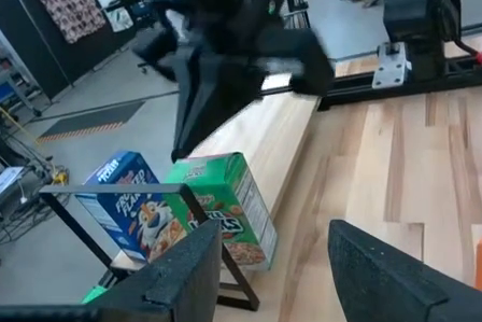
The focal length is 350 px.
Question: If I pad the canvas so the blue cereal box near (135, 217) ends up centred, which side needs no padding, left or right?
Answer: right

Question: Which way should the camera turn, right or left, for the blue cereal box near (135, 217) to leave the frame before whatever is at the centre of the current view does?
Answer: right

